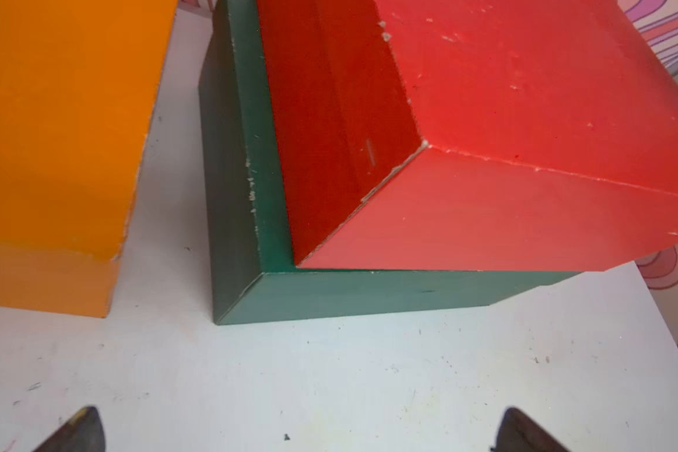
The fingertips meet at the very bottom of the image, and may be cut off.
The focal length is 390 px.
In the photo, the green shoebox is found to the left of the gripper.
To be level with the green shoebox, the gripper must still advance 13.3 centimetres.
